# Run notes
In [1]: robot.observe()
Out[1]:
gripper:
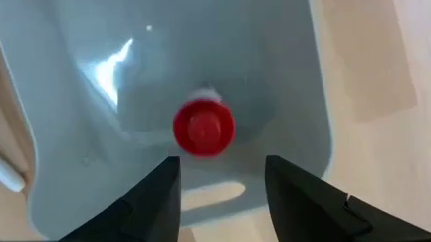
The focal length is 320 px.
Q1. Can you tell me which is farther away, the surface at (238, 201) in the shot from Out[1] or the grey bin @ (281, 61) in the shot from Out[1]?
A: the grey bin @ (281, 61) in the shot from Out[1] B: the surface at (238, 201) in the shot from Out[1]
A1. A

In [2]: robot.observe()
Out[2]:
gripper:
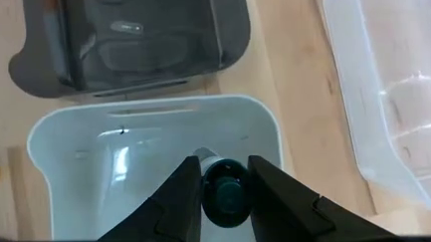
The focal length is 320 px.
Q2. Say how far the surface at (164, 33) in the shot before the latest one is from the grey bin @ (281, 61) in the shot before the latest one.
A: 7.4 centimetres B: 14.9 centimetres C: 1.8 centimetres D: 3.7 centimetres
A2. A

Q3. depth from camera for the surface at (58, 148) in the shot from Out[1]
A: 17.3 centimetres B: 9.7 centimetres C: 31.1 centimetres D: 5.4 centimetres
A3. A

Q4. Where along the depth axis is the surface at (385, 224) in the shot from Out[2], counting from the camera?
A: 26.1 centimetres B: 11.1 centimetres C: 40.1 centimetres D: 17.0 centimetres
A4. A

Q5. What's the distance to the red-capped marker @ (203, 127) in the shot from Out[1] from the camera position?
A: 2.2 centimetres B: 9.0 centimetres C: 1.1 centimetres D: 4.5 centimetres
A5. B

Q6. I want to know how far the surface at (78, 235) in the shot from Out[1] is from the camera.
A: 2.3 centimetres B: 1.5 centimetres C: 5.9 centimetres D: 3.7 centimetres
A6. C

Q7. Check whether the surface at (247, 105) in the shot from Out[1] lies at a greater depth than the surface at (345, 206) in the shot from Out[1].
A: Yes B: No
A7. A

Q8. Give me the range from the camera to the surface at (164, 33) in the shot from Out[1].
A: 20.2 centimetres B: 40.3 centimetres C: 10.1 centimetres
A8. A

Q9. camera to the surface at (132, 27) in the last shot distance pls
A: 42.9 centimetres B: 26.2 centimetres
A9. B

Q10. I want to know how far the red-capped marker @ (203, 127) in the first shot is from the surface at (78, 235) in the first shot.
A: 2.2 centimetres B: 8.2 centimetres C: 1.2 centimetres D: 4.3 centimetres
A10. D

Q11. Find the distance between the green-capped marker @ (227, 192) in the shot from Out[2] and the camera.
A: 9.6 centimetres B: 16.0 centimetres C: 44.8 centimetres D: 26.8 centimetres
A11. A

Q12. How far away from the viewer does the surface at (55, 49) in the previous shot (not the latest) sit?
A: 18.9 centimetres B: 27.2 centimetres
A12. A

